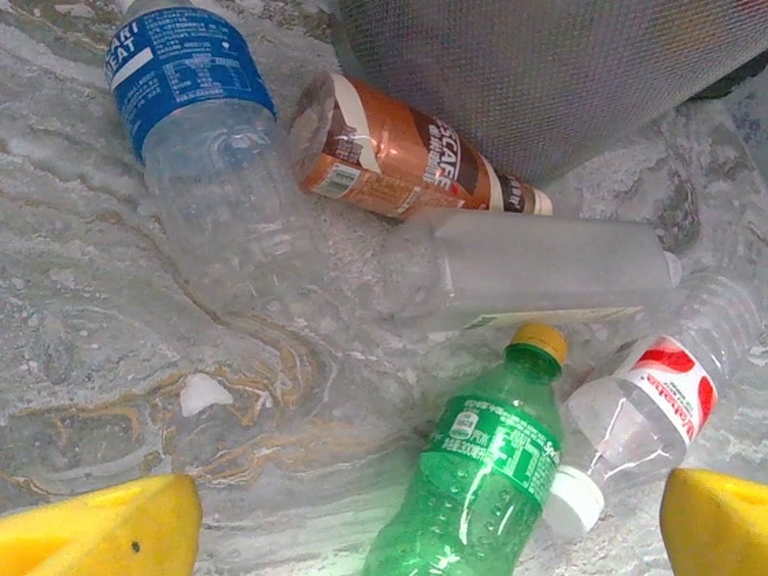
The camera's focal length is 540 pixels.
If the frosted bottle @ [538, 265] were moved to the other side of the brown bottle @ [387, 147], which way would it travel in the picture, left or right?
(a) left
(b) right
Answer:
a
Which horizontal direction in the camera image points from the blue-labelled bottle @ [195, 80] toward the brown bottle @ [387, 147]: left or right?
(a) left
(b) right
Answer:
b
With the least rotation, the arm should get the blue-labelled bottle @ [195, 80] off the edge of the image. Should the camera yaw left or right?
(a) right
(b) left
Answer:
a
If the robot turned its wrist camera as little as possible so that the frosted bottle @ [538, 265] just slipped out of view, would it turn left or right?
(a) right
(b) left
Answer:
b
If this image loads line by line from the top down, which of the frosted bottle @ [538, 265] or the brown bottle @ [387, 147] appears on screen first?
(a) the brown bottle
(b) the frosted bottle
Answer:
a
